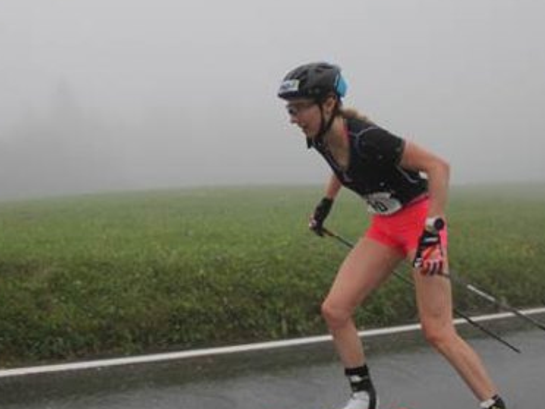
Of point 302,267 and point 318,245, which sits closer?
point 302,267

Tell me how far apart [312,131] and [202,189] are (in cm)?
3608

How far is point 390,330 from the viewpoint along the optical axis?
29.1ft

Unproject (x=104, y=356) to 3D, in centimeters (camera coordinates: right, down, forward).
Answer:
(-178, 162, 741)

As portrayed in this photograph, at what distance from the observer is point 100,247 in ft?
38.2

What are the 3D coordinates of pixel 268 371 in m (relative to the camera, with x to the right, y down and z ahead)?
(-0.04, 1.63, 6.95)

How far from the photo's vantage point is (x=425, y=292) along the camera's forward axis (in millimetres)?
5023

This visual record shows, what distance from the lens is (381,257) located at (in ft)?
17.5

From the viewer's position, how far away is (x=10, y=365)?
22.9ft

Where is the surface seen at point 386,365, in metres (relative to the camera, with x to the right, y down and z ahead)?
(1.14, 1.63, 7.29)

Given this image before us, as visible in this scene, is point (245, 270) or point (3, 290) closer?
point (3, 290)

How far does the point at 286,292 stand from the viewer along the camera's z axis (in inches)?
371

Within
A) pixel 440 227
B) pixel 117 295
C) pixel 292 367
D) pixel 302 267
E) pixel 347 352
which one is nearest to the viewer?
pixel 440 227

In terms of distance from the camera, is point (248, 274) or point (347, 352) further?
point (248, 274)

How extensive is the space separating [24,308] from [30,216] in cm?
1460

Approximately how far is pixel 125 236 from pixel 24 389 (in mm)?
7412

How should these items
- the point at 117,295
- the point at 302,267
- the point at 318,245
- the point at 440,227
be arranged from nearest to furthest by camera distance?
the point at 440,227
the point at 117,295
the point at 302,267
the point at 318,245

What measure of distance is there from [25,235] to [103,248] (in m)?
2.83

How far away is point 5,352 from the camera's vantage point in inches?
284

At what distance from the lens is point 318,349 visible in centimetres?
783

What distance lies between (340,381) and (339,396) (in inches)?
15.0

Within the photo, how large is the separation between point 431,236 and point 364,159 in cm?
69

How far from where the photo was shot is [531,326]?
30.5 ft
